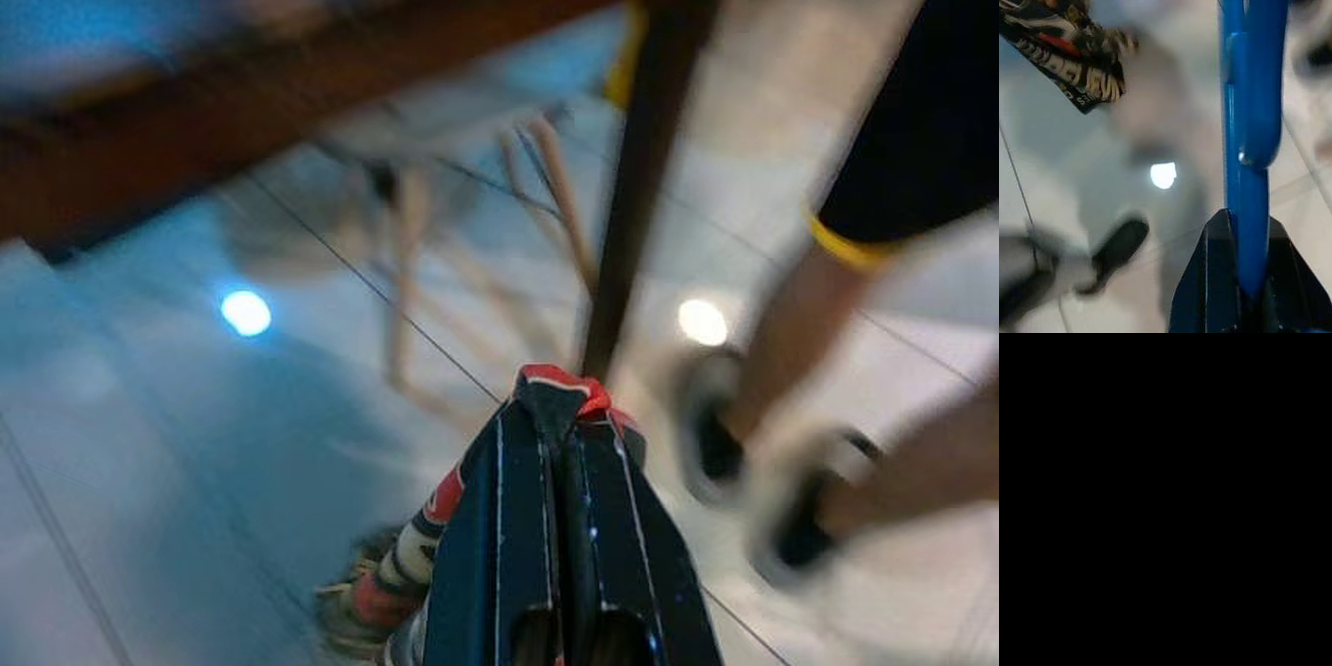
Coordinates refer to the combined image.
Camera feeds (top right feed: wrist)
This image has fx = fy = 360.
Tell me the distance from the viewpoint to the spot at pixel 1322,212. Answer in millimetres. 652 mm
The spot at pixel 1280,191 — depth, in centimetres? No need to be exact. 68 cm
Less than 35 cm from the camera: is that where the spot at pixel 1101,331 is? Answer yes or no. no
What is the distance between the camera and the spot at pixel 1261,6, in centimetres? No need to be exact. 6 cm
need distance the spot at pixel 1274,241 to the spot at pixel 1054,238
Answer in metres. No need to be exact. 0.73 m
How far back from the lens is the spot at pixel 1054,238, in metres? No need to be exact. 0.76 m
